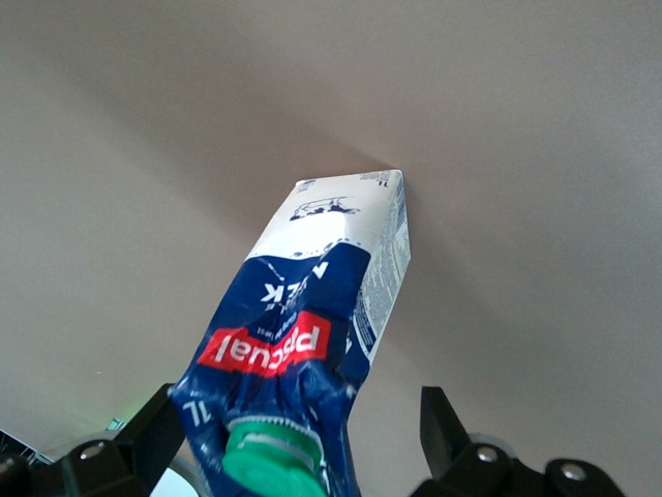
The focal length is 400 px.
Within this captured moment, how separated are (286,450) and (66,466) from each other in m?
0.057

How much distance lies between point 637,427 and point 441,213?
0.818 ft

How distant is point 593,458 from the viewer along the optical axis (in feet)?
1.164

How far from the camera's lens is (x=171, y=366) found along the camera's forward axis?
1.460 ft

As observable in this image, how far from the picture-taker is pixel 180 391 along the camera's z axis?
0.433 feet

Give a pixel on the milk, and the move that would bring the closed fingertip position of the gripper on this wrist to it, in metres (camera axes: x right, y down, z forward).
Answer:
(322, 312), offset (0.007, -0.037, -0.017)

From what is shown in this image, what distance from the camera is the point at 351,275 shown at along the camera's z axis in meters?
0.166

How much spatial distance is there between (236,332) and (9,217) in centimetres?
37.2

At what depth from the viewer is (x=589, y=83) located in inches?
8.44

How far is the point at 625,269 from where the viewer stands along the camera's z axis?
0.857 ft

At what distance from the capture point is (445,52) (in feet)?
0.735

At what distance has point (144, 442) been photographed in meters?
0.117

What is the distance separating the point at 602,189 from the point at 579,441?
0.238 m

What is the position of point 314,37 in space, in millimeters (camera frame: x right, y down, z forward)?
(-11, -126, 237)

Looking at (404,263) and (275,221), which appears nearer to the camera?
(275,221)

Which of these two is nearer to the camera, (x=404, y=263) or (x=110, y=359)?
(x=404, y=263)

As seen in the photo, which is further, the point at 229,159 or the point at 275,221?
the point at 229,159

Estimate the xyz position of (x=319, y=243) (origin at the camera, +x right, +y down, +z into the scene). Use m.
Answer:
(-0.007, -0.003, 0.187)
